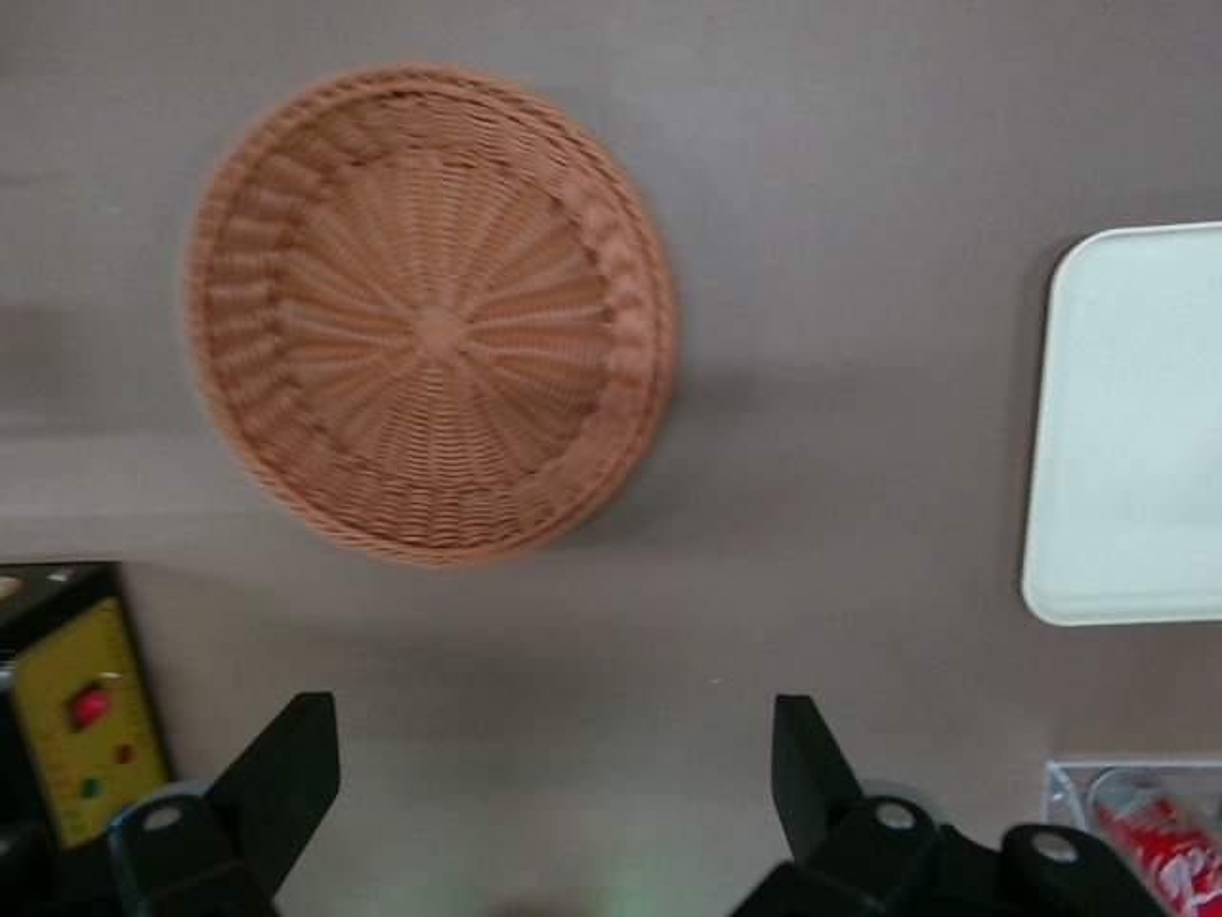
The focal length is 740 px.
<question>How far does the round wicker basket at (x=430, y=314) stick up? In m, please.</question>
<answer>Approximately 0.051 metres</answer>
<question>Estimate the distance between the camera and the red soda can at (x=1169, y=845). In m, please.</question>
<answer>Approximately 0.494 metres</answer>
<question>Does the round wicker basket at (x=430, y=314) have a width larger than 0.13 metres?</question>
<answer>Yes</answer>
